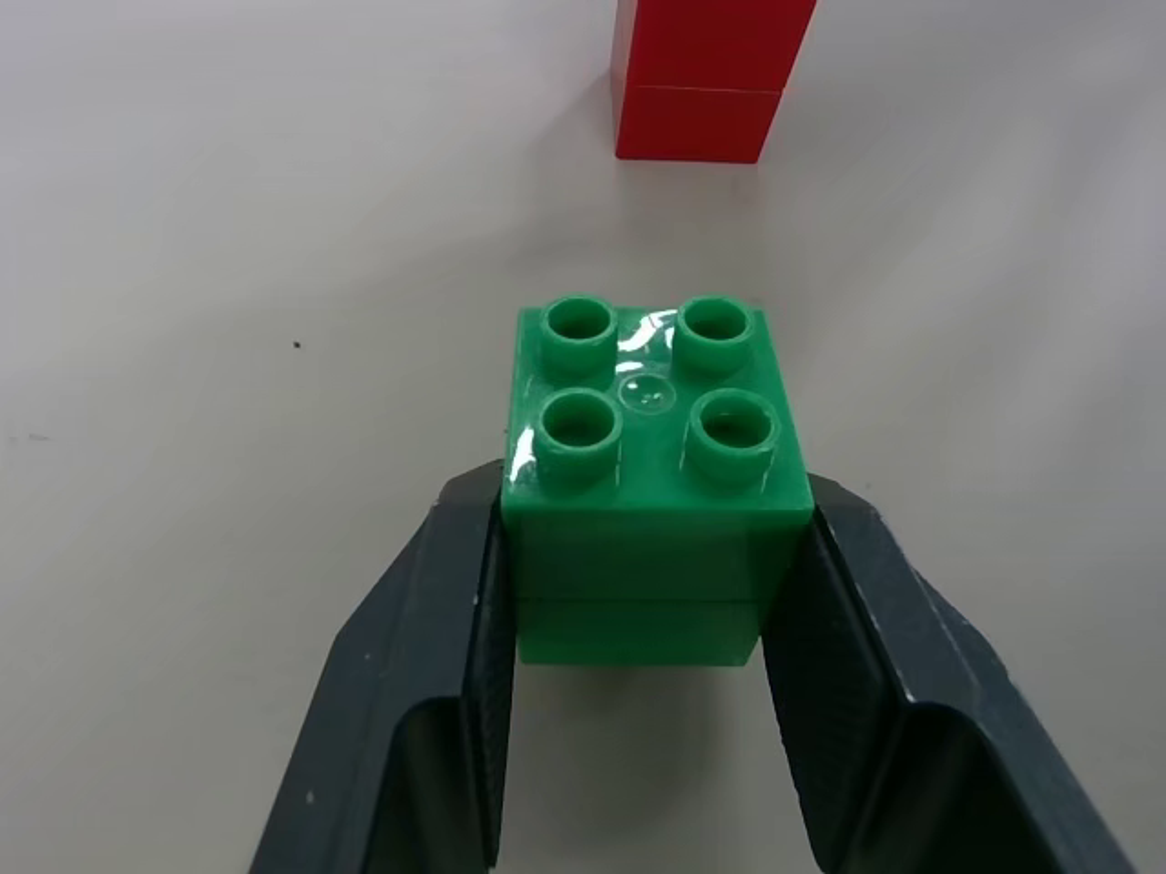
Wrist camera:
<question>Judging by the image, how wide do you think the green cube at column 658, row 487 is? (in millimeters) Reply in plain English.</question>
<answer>The breadth of the green cube at column 658, row 487 is about 33mm.</answer>
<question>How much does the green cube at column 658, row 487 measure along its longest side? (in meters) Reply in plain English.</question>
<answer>The object referred to as the green cube at column 658, row 487 is roughly 0.047m long.</answer>
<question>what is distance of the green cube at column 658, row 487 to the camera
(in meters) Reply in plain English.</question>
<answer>The z-distance from the camera to the green cube at column 658, row 487 is 0.077m.</answer>
